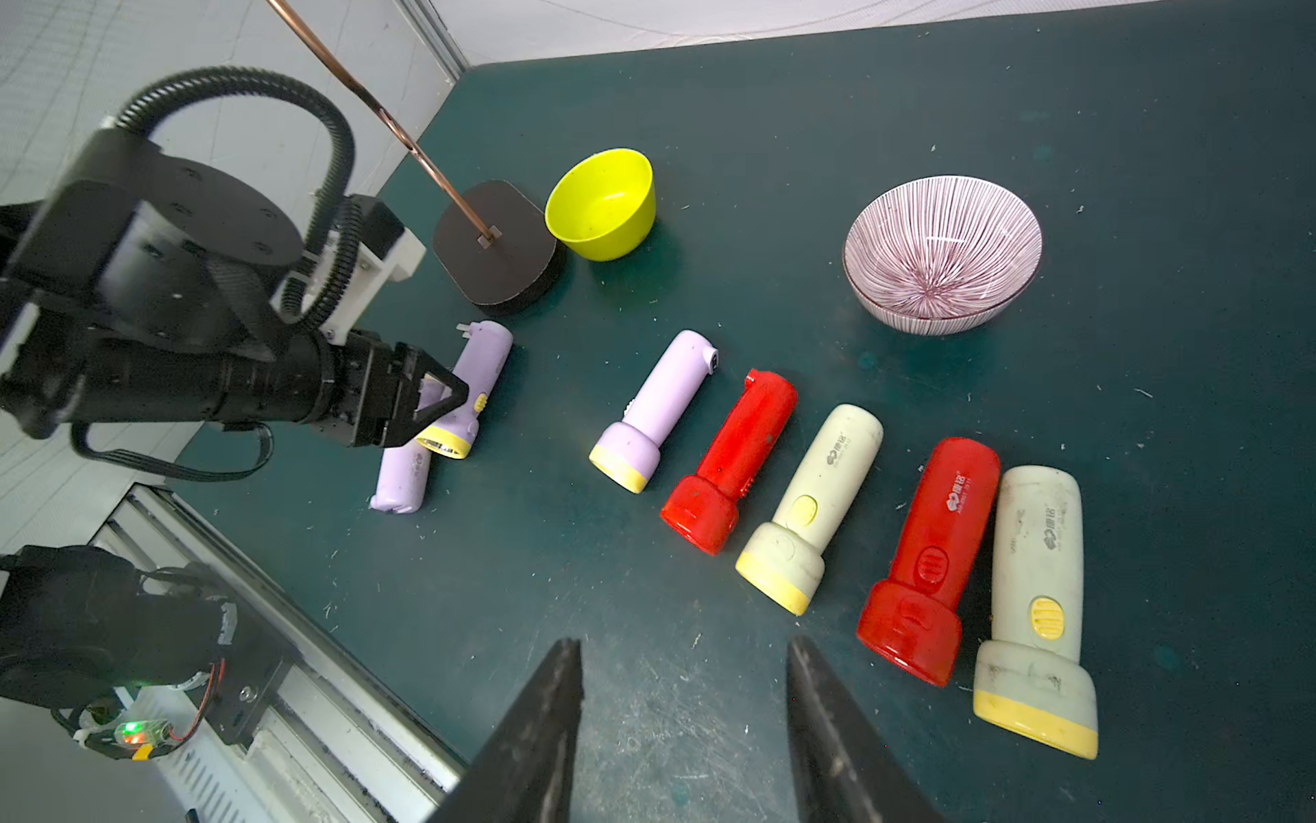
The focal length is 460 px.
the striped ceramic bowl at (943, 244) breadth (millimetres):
132
